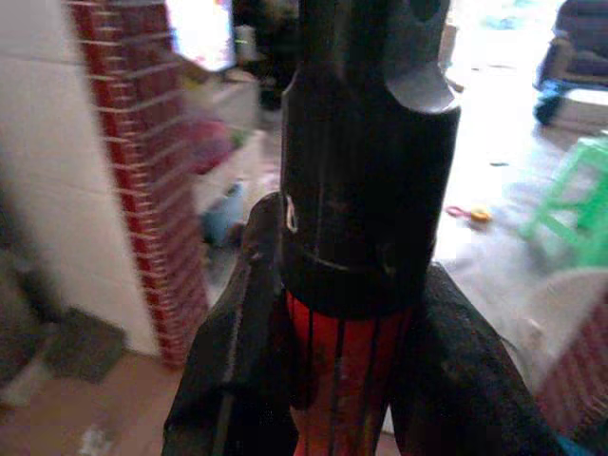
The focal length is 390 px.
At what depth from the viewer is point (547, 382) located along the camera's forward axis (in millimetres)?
817

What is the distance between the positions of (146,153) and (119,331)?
499 mm

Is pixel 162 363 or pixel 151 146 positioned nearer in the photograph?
pixel 151 146

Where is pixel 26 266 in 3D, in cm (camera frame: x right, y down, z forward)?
(-60.3, 8.6, 83.0)

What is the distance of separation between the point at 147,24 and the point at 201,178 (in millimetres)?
380

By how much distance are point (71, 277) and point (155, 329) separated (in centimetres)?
22.5

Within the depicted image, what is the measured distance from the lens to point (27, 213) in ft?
2.641

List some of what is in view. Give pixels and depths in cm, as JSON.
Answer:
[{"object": "red handle", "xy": [337, 381], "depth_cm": 6.6}]

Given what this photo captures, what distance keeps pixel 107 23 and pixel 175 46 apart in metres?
0.170

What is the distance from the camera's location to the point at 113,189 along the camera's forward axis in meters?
0.670

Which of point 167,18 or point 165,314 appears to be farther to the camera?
point 165,314

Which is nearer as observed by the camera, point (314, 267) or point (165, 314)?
point (314, 267)

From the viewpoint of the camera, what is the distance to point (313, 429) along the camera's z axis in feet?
0.247

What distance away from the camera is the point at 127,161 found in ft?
2.035

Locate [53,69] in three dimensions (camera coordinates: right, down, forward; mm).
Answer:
(-378, -235, 578)

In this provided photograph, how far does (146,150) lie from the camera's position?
63.8 centimetres

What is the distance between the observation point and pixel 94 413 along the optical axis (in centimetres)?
82.9

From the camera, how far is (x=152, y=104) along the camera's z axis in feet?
2.067
